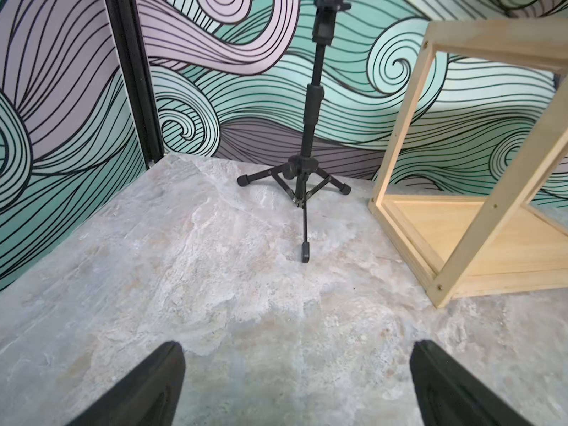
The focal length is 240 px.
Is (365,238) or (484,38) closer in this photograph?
(484,38)

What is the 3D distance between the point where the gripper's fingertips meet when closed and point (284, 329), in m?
0.13

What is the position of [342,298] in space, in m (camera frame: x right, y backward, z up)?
(0.061, -0.243, -0.083)

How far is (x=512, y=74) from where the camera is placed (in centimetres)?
38.3

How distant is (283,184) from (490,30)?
0.863ft

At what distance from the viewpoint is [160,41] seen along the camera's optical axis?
40.9 cm

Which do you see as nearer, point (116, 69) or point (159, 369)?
point (159, 369)

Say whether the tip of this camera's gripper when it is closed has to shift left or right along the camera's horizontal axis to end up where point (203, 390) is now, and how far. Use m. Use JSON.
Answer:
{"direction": "left", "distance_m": 0.063}

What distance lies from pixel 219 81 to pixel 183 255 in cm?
30.7

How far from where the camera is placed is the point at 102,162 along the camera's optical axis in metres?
0.39

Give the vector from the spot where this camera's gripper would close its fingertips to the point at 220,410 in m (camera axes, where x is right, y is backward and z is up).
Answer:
(-0.049, -0.070, -0.075)

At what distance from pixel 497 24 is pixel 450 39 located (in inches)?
1.89

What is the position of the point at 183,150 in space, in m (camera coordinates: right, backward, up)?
(-0.202, -0.500, 0.119)

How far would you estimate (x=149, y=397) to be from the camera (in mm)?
76

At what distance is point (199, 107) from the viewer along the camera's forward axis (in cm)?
45.7

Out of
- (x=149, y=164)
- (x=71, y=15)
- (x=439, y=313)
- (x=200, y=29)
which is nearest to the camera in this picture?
(x=439, y=313)

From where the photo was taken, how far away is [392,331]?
219mm

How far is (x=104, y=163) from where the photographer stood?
0.40 m

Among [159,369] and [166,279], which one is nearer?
[159,369]

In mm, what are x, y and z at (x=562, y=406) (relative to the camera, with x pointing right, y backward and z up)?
(228, -179, -148)

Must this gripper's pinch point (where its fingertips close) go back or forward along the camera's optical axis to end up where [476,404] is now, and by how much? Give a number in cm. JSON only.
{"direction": "back", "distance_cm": 3.5}

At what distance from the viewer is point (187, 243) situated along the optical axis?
287 millimetres

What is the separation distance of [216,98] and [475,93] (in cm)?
46.1

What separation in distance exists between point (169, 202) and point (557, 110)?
39.2 cm

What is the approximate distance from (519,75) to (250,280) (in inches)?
21.01

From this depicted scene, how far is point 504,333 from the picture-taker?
0.23 meters

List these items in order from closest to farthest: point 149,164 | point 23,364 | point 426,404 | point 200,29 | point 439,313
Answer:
point 426,404 → point 23,364 → point 439,313 → point 200,29 → point 149,164
